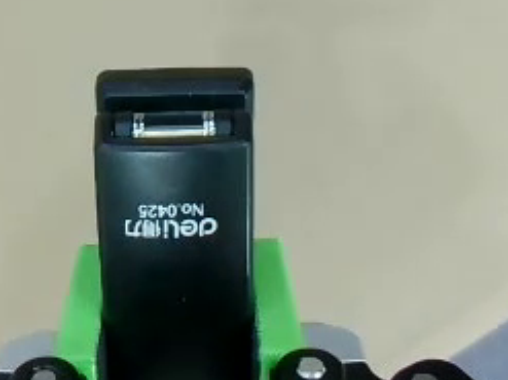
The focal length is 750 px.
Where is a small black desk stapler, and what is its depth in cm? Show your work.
Location: (173, 253)
Edges: (102, 302), (256, 299)
Apparent size = √((256 − 102)² + (302 − 299)²) = 154 px
Physical size ≈ 2.6 cm
Distance = focal length × physical size / apparent size = 750 × 2.6 / 154 = 12.7 cm
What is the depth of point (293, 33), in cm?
39.4
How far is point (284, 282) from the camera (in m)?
0.128
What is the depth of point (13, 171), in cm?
41.2
